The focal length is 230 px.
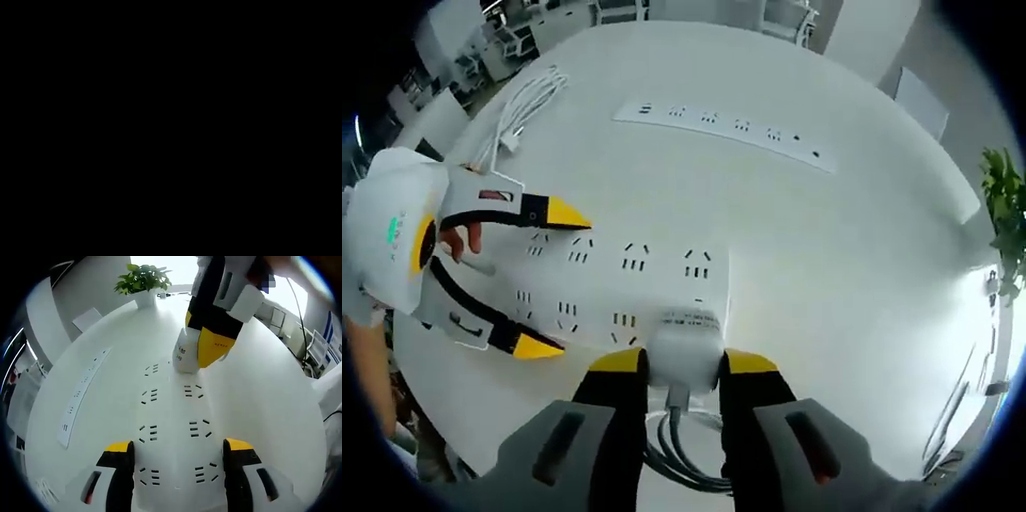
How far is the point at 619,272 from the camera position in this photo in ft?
0.510

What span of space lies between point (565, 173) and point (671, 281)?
17.8cm

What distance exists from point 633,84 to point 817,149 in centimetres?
28.7

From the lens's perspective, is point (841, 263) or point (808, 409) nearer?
point (808, 409)

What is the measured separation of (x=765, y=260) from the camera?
0.634 feet

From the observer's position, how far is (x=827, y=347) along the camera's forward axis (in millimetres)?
169

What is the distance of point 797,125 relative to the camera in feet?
0.830

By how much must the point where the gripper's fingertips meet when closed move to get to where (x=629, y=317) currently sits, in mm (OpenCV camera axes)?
(-49, -13, 19)

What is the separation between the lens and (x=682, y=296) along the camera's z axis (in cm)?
15.4

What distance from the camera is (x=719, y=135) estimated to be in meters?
0.236

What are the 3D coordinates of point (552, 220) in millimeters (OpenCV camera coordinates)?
(-95, -24, 144)

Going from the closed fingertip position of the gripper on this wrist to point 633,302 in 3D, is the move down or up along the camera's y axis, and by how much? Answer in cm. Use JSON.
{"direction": "up", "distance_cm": 2.3}

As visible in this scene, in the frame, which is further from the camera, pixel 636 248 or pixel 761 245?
pixel 761 245

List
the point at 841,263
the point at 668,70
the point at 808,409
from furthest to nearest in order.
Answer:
the point at 668,70 → the point at 841,263 → the point at 808,409

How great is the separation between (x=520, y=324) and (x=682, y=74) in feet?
1.312

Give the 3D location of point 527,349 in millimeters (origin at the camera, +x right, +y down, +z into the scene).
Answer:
(-115, 70, 125)

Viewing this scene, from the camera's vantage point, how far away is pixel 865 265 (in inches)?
7.62

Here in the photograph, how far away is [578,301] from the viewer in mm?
148

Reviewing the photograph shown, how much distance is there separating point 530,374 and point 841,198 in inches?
15.13

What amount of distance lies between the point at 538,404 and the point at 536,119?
0.386 m

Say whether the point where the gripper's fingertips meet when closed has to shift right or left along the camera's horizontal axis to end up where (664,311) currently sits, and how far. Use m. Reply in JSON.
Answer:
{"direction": "left", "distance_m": 0.024}

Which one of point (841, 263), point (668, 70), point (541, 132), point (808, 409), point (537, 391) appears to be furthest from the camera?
point (668, 70)

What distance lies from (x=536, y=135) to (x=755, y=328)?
1.188 ft

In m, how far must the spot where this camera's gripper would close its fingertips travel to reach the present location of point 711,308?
0.032

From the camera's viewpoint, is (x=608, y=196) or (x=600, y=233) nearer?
(x=600, y=233)

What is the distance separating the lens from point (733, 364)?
88mm

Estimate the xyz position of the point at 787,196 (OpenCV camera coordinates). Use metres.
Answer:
(0.107, -0.060, 0.214)
